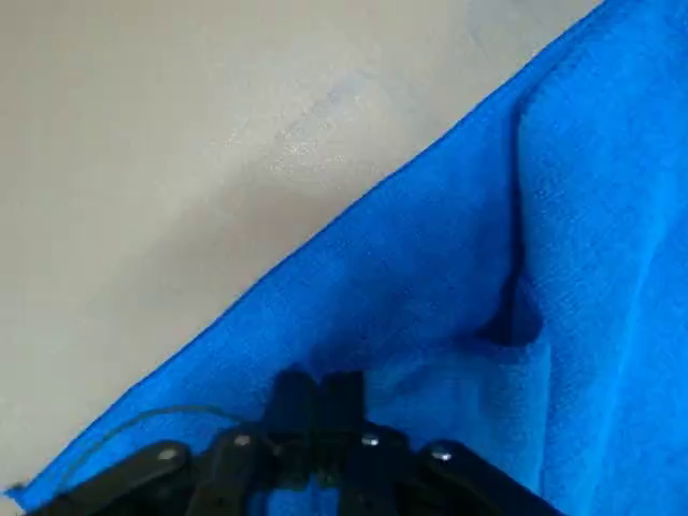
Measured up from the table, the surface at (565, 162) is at 1.8 cm.
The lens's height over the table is 16.8 cm.
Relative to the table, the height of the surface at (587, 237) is 2.1 cm.
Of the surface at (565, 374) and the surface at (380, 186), the surface at (565, 374) is higher.
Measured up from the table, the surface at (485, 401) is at 1.9 cm.
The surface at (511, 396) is 2.6 cm above the table.
